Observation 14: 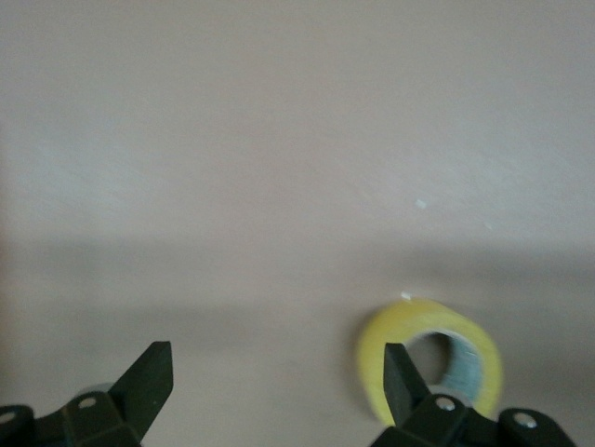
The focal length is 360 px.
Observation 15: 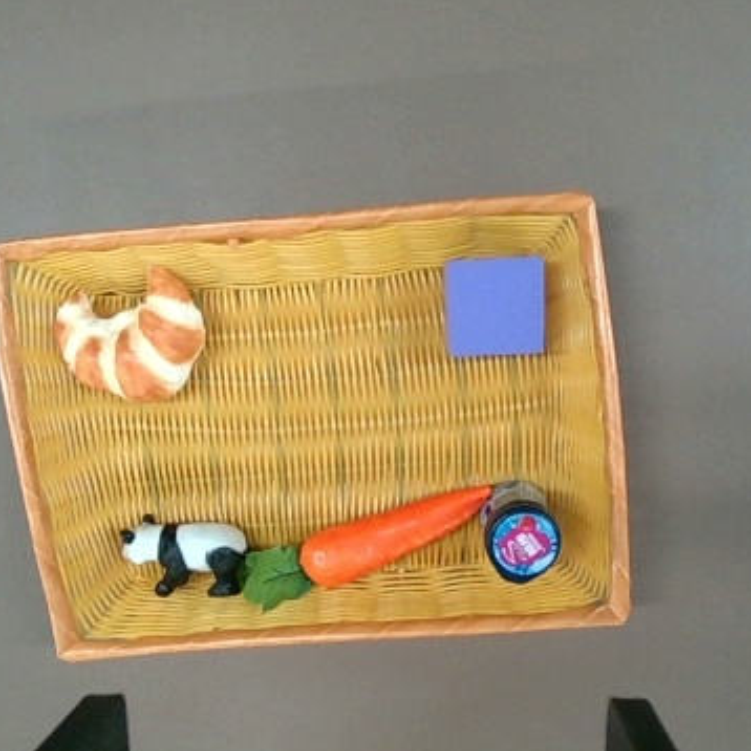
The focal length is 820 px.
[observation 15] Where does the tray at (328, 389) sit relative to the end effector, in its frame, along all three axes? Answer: 5.5 centimetres left, 6.1 centimetres up, 42.6 centimetres forward
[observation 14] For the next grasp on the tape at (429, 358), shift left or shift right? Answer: Right
